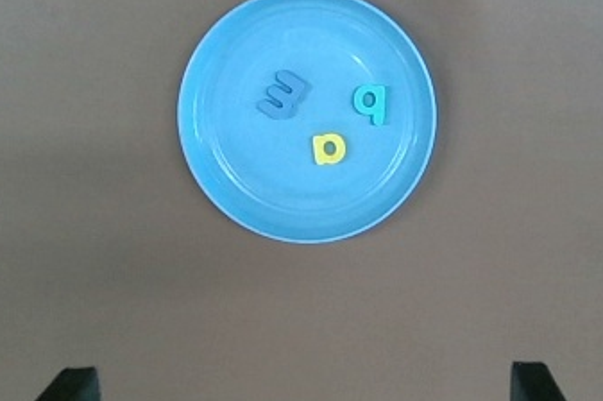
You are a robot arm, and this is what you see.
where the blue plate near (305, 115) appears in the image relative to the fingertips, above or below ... Above
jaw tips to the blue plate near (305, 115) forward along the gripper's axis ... 39 cm
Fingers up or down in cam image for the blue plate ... Up
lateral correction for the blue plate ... 3 cm to the left
